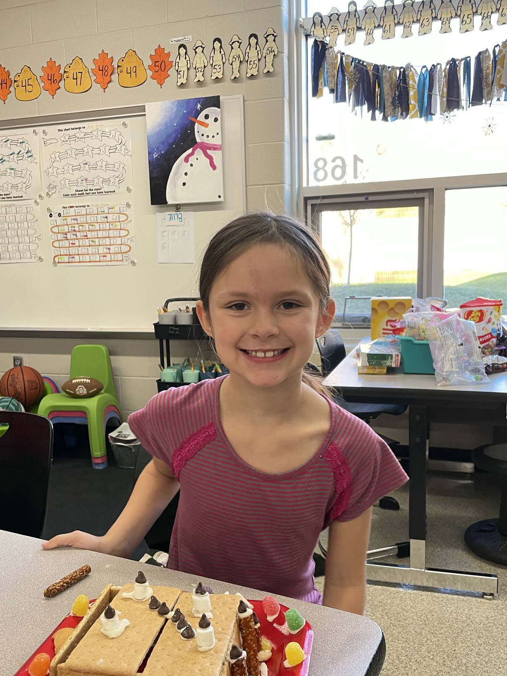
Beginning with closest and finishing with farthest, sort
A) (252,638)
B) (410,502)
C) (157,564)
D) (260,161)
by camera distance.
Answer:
(252,638)
(157,564)
(410,502)
(260,161)

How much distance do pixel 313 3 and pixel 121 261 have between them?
187 centimetres

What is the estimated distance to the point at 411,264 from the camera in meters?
3.25

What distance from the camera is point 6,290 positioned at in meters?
3.70

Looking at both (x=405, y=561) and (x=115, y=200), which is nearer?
(x=405, y=561)

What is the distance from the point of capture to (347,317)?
11.1 ft

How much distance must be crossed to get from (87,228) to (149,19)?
1.26 metres

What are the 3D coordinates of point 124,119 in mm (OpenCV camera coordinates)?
(-759, -1291, 3297)

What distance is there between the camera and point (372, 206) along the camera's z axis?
10.7ft

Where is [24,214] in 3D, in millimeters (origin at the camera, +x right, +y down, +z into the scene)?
(-1475, -796, 3582)

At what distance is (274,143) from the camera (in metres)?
3.10

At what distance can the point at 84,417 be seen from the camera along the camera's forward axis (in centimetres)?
324

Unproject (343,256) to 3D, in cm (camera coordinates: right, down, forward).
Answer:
(54, -49, 336)

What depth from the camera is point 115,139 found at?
333 cm

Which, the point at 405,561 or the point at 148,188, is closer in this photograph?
the point at 405,561

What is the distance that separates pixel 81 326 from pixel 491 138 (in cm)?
266

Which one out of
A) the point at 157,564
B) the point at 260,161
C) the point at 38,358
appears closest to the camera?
the point at 157,564

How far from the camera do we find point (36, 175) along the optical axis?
138 inches

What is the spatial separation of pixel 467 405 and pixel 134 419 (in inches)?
54.1

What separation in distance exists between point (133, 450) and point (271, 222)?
2.50 m

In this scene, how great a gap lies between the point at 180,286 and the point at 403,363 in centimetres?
162

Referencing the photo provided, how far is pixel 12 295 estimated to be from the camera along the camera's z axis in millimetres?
3690

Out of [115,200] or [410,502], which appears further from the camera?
[115,200]
